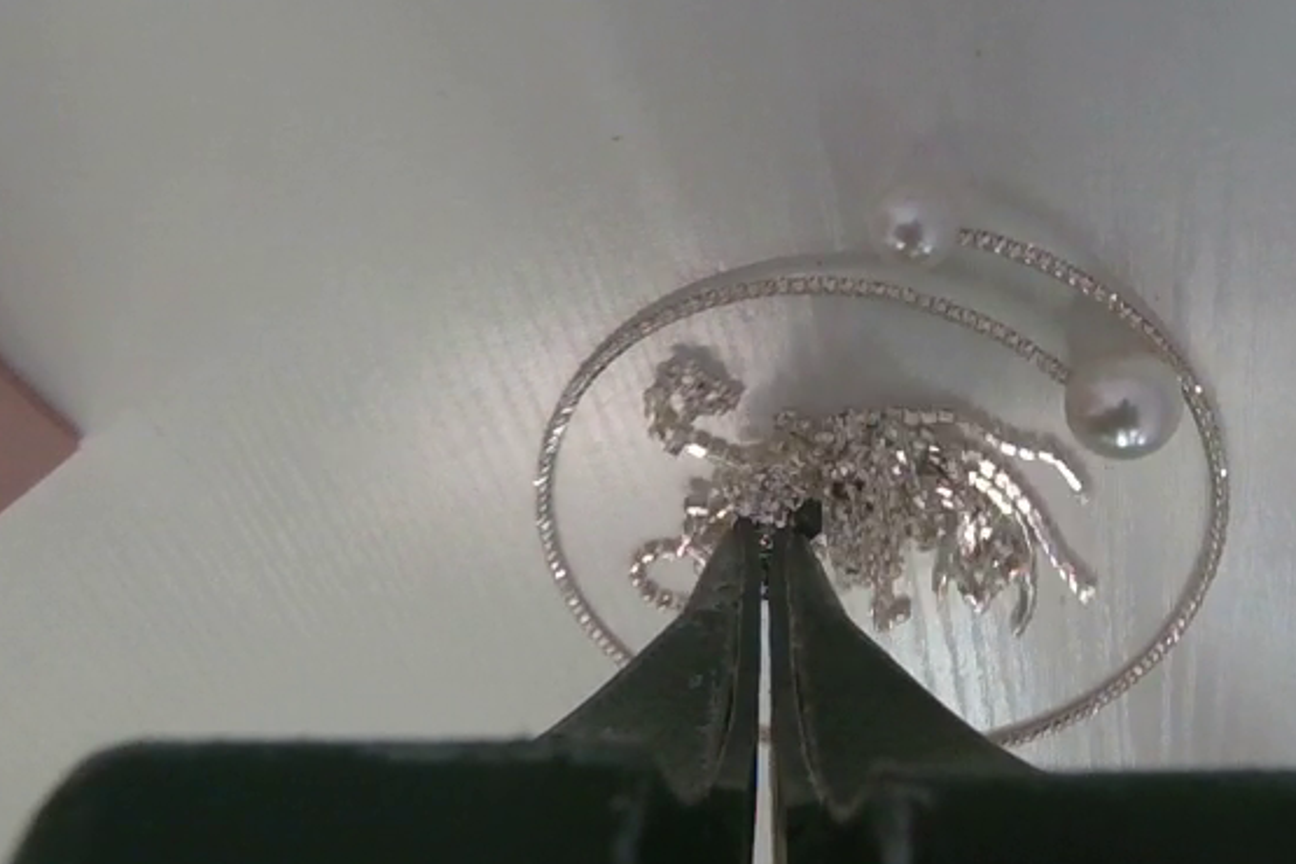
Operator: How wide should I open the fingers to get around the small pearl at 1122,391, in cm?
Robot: 1.6 cm
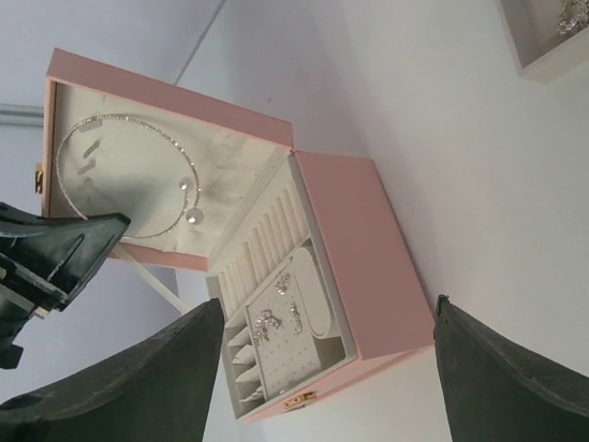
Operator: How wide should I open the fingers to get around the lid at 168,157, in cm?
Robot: 17.5 cm
